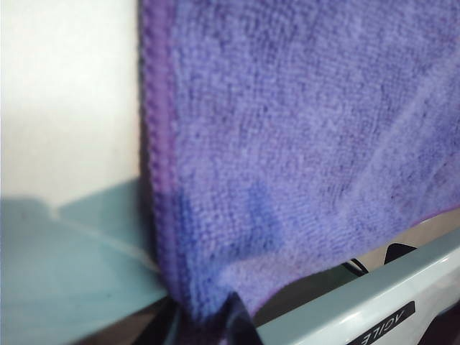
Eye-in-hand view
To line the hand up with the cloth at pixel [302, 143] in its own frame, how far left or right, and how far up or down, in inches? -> Move the gripper 1.1 inches to the right and 1.6 inches up.
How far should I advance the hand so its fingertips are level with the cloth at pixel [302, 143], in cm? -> Approx. 2.6 centimetres.
